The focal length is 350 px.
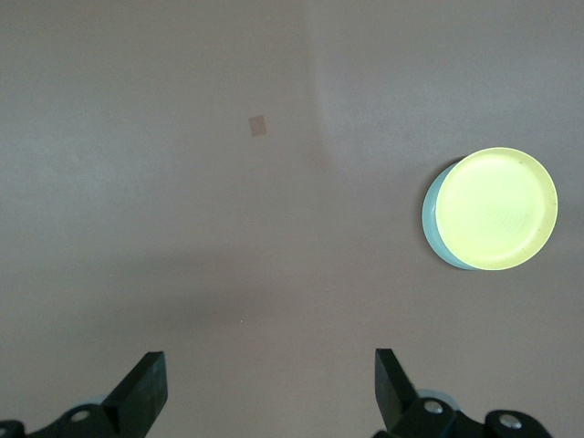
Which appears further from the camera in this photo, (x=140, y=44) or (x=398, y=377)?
(x=140, y=44)

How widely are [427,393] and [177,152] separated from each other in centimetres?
57.4

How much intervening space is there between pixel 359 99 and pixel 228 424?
58.2 centimetres

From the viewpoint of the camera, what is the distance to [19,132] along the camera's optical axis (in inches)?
21.88

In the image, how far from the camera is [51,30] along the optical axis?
0.539 m

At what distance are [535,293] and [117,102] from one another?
0.738 m

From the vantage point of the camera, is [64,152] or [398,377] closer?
[398,377]

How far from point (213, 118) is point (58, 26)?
0.892ft

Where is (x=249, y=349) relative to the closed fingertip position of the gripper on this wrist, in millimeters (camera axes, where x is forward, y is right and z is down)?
(426, -65, 150)

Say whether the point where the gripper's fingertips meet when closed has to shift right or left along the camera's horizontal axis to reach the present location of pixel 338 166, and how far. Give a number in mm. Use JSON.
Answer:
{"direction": "right", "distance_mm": 78}

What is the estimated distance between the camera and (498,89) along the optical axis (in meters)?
0.541

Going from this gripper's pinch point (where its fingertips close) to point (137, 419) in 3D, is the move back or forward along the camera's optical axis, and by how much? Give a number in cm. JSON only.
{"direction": "back", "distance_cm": 4.2}

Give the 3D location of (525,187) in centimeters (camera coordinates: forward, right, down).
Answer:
(53.0, 34.8, -5.4)

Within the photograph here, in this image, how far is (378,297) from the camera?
1.898 feet

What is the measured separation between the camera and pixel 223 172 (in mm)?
559

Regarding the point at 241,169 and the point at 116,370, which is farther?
the point at 116,370

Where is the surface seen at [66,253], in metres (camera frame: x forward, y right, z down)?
(0.576, -0.376, 0.050)

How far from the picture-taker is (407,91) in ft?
1.780

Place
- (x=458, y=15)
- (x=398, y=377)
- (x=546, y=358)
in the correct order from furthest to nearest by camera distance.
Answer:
(x=546, y=358), (x=458, y=15), (x=398, y=377)

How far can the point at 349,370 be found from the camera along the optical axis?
1.944 ft

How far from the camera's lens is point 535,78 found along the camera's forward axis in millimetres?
538

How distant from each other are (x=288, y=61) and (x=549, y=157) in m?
0.435

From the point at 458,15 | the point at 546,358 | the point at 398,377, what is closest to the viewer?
the point at 398,377

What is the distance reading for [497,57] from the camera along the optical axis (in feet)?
1.757

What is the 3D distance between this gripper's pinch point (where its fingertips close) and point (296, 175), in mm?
417

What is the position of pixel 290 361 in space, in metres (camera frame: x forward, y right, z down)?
(0.592, -0.007, 0.233)

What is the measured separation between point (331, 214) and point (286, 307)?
17.0cm
